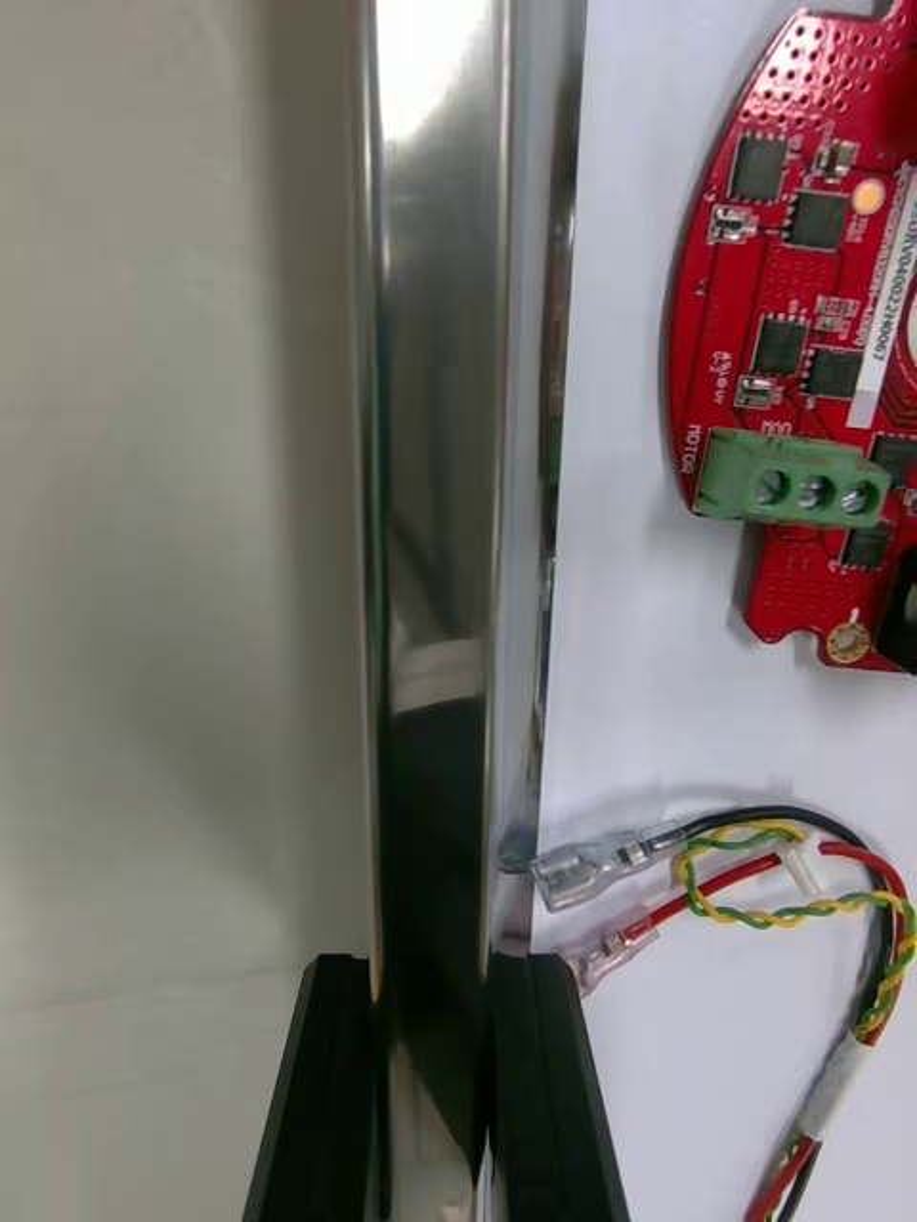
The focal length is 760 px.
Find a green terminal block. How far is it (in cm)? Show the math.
Pixel: (753, 478)
Endpoints: (702, 470), (884, 494)
Size in pixels = √((884 - 702)² + (494 - 470)²) = 184 px
Real size ≈ 2.7 cm
Distance = focal length × real size / size in pixels = 760 × 2.7 / 184 = 11.2 cm
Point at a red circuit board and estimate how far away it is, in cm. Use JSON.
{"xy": [849, 107], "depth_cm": 9.9}
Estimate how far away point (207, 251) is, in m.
0.097
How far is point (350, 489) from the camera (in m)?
0.109
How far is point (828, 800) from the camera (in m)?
0.137
